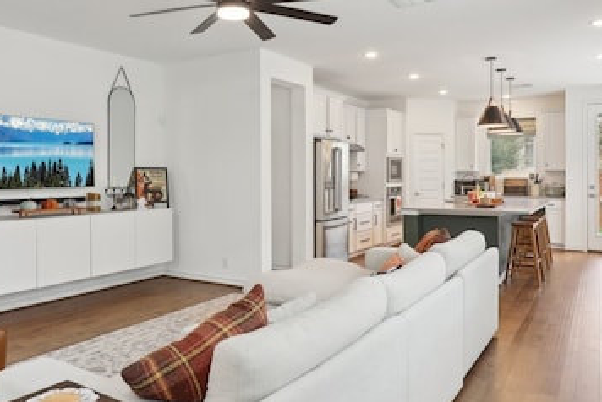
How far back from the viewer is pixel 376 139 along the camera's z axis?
9090 millimetres

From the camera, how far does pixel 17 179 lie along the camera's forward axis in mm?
4871

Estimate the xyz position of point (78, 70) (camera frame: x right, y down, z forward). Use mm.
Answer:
(-2421, -1424, 5430)

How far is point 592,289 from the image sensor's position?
6166 mm

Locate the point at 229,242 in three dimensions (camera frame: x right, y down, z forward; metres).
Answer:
(-0.85, 0.47, 6.08)

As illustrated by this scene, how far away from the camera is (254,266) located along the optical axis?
5.95 m

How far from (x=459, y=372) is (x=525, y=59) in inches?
186

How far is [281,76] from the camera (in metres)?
6.09

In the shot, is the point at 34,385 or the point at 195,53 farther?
the point at 195,53

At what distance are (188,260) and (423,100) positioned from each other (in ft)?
18.1

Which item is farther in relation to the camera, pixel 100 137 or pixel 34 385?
pixel 100 137

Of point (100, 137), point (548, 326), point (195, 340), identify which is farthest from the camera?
point (100, 137)

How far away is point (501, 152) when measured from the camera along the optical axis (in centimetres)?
994

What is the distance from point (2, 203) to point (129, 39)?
205 centimetres

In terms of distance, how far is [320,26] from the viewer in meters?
4.87

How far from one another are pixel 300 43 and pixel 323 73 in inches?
66.3

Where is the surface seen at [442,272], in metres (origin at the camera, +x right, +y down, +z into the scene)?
(0.75, 0.38, 2.98)

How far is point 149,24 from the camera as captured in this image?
469 centimetres

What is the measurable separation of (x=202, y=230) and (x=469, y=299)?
11.9 feet

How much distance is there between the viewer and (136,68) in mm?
6089

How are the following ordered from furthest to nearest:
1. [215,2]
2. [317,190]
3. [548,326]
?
[317,190], [548,326], [215,2]

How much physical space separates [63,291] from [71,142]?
1.56 meters
